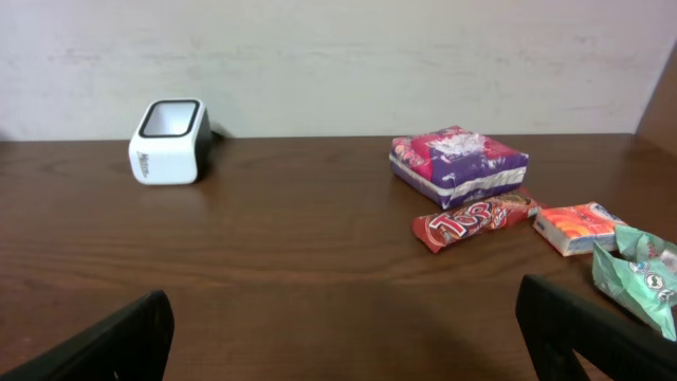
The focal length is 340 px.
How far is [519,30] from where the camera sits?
1.741ft

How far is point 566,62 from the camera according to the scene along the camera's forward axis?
55.7 cm

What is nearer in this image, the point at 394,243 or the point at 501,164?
the point at 394,243

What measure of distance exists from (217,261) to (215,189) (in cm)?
14.7

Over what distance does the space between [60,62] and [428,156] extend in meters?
0.59

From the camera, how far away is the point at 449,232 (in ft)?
1.15

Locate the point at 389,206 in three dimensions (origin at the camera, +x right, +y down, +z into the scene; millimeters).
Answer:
(68, 23, 431)

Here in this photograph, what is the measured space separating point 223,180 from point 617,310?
46.2cm

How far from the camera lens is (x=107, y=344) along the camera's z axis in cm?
7.0

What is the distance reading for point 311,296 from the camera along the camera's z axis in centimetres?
31.0

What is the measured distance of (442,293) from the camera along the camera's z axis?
1.021ft

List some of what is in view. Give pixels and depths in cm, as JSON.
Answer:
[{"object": "green wrapper", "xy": [638, 272], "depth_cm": 26.9}, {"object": "orange-red bar", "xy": [473, 221], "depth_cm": 36.9}, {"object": "small orange pack", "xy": [577, 229], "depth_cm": 34.2}]

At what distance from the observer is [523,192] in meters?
0.45

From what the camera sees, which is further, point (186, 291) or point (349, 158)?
point (349, 158)

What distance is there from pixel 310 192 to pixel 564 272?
0.978 ft

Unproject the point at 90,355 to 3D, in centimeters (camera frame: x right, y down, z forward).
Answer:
(-4.7, 3.2, 6.5)

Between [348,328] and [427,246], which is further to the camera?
[427,246]

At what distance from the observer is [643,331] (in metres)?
0.06
